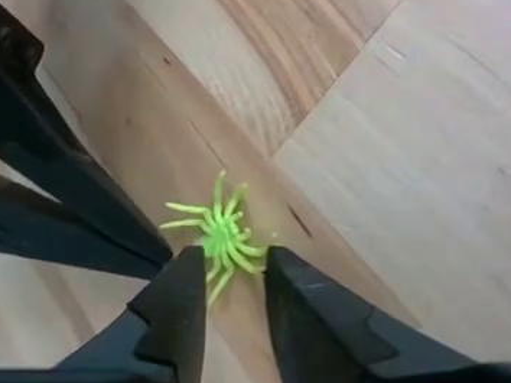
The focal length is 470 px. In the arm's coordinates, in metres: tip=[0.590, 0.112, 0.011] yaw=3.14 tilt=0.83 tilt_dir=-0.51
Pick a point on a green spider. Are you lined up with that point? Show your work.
Green spider: at (225, 234)
Going straight down, the gripper lands at: (259, 274)
Error right in the image ≈ -0.009 m
Error up in the image ≈ 0.009 m
Image right, in the arm's axes = (cos(yaw), sin(yaw)) = (cos(3.14), sin(3.14)) = (-1.000, 0.002)
Image up, in the arm's axes = (-sin(yaw), cos(yaw)) = (-0.002, -1.000)
Move = error right × image right + error up × image up = -0.009 × (-1.000, 0.002) + 0.009 × (-0.002, -1.000) = (0.009, -0.009) m
Goal = tip + move = (0.590, 0.112) + (0.009, -0.009) = (0.599, 0.103) m
Distance to move = √(0.009² + (-0.009)²) = 0.013 m
Lined up (within 0.02 m)? 0.013 < 0.02, so yes
